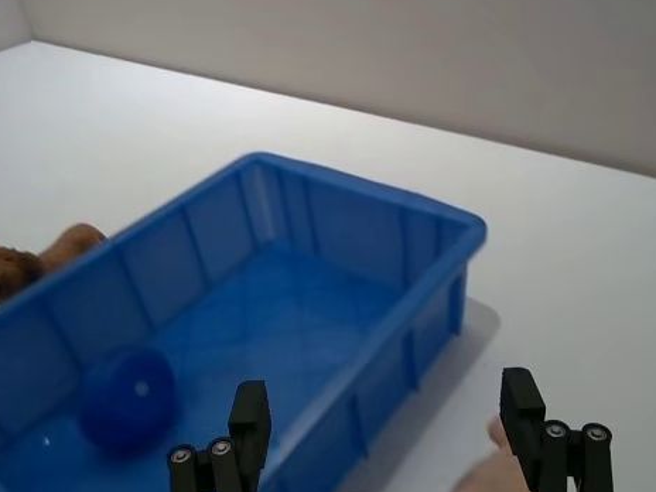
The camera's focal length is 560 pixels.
[request] Depth to pixel x=280, y=110, please.
[reply] About 0.61 m from the camera.
[request] Would you say pixel x=78, y=88 lies more than 1 m from where the camera is?
[reply] nope
[request] Depth ordering question: pixel x=163, y=68 in front of pixel x=50, y=419 relative to the camera?
[reply] nope
[request] What distance separates pixel x=192, y=342 from the camera?
[reply] Close to 0.34 m.
[request] Looking at this photo, what's the depth of pixel x=543, y=147?
[reply] Depth: 0.49 m.
[request] pixel x=150, y=130 further than 1 m from cam
[reply] nope
